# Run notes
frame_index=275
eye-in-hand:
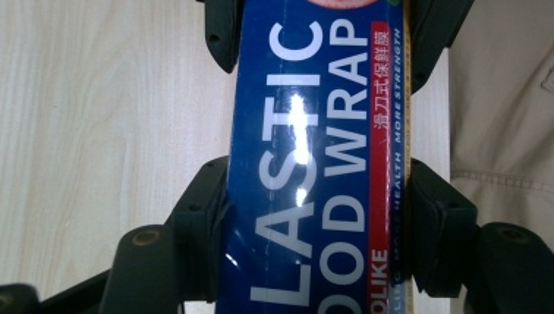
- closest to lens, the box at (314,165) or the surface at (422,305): The box at (314,165).
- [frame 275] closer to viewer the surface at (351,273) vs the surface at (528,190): The surface at (351,273).
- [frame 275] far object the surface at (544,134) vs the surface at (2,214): The surface at (544,134).
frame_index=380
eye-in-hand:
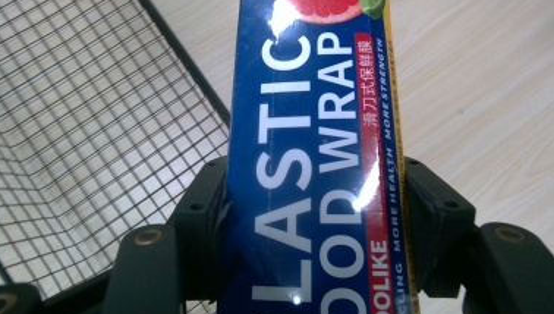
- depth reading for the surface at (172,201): 25 centimeters.
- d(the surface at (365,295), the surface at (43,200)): 26 centimeters.
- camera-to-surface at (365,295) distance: 7 centimeters.
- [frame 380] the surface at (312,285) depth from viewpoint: 7 centimeters.
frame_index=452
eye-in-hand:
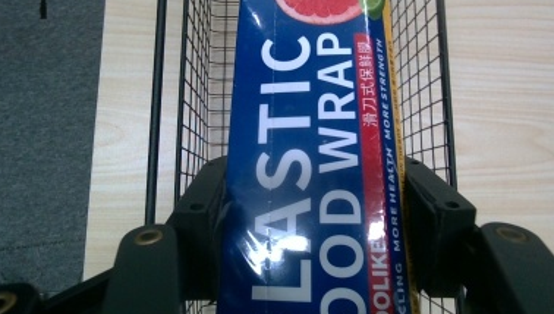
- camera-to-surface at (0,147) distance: 89 centimeters.
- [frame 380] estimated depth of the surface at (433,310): 26 centimeters.
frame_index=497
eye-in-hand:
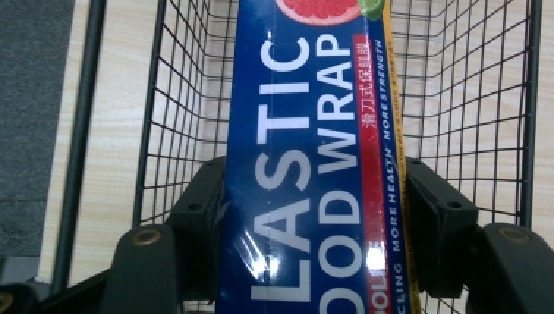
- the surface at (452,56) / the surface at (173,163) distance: 19 centimeters.
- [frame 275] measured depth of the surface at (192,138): 22 centimeters.
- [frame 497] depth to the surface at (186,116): 20 centimeters.
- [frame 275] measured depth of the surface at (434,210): 7 centimeters.
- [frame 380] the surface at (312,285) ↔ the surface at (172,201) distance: 20 centimeters.
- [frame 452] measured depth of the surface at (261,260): 7 centimeters.
